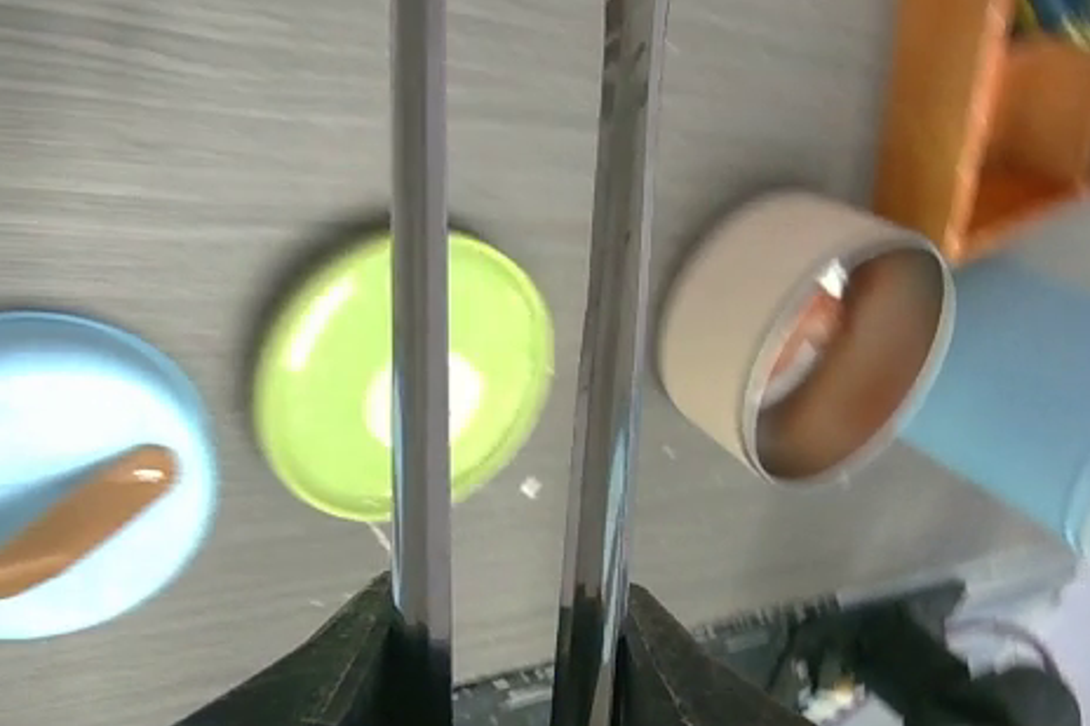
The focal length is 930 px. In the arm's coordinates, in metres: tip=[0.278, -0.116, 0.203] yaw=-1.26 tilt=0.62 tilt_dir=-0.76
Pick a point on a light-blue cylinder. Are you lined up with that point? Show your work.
Light-blue cylinder: pixel (1072, 407)
Going straight down, the gripper lands at: (181, 246)
Error right in the picture ≈ 0.329 m
Error up in the picture ≈ -0.092 m
Picture right, in the arm's axes = (cos(yaw), sin(yaw)) = (cos(-1.26), sin(-1.26)) = (0.306, -0.952)
Picture up, in the arm's axes = (-sin(yaw), cos(yaw)) = (0.952, 0.306)
Move = error right × picture right + error up × picture up = 0.329 × (0.306, -0.952) + (-0.092) × (0.952, 0.306) = (0.013, -0.341) m
New position = tip + move = (0.278, -0.116) + (0.013, -0.341) = (0.291, -0.457) m
Distance to move = √(0.013² + (-0.341)²) = 0.341 m
Lined up (within 0.02 m)? 0.341 ≥ 0.02, so no
